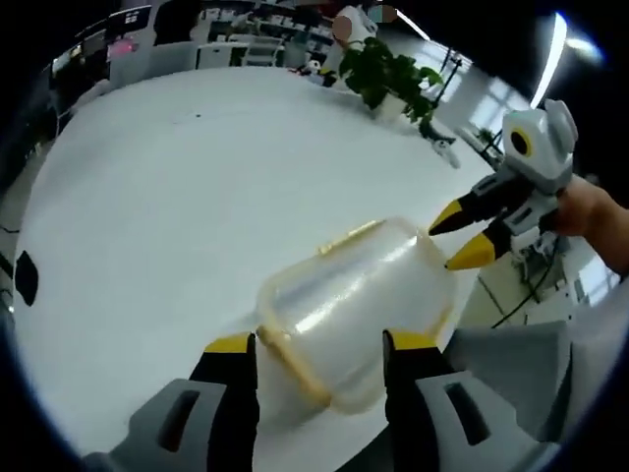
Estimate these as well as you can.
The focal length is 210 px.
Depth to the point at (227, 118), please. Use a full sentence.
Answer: In camera coordinates, the point at (227, 118) has a depth of 35.2 centimetres.
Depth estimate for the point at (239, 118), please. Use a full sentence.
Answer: In camera coordinates, the point at (239, 118) has a depth of 36.2 centimetres.
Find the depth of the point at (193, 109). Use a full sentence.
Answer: Along the camera's viewing axis, the point at (193, 109) is 34.6 centimetres out.
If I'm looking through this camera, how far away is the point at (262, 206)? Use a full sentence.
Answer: Relative to the camera, the point at (262, 206) sits at a depth of 24.9 centimetres.
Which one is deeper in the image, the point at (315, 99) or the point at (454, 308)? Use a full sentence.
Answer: Given the point at (454, 308) and the point at (315, 99), the farther one from the lens is the point at (315, 99).
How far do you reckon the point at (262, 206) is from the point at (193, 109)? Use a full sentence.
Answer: As the crow flies, the point at (262, 206) to the point at (193, 109) is 35.0 centimetres.
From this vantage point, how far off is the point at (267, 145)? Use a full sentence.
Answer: The distance from the camera to the point at (267, 145) is 32.9 centimetres.
